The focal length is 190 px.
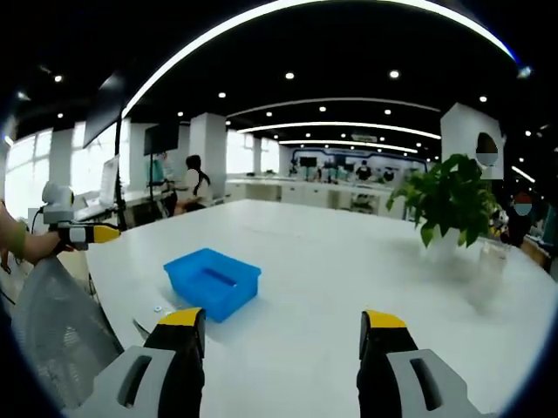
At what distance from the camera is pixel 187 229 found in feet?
2.23

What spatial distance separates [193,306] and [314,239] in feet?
1.50

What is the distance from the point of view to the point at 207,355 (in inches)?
7.35

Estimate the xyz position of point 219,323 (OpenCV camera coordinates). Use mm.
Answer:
(-99, 161, 252)

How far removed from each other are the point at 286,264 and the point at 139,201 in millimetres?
2078

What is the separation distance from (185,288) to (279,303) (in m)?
0.17

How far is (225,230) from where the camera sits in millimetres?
696

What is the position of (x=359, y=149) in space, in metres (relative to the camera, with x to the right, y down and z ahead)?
(2.200, -2.072, 4.545)

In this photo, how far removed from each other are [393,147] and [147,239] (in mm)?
5428

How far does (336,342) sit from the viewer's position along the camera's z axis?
221 millimetres

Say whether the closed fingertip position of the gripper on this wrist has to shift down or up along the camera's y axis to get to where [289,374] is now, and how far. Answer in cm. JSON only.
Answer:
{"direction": "down", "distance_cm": 12.6}

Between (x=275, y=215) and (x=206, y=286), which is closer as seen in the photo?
(x=206, y=286)

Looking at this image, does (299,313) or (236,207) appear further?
(236,207)

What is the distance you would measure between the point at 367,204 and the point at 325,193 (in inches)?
75.38

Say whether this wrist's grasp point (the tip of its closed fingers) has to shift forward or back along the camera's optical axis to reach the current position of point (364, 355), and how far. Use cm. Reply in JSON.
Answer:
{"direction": "back", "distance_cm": 3.0}

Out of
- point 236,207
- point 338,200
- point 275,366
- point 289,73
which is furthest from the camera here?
point 338,200

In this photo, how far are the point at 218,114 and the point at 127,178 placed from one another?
8.711ft

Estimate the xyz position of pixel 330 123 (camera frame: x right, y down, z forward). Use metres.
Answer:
(1.324, -2.717, 4.355)

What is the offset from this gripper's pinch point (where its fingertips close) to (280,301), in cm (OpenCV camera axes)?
(-0.6, 8.3, 19.2)

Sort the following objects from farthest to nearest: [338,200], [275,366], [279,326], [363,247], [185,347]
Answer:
[338,200], [363,247], [279,326], [275,366], [185,347]

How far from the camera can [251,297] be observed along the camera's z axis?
0.32 metres

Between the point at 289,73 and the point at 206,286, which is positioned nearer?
the point at 206,286

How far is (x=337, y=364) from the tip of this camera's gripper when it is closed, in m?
0.15

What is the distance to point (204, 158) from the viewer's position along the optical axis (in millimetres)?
3718

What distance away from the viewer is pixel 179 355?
0.238ft

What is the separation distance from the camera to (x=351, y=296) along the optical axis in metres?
0.33

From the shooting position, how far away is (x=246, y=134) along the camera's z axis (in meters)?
5.26
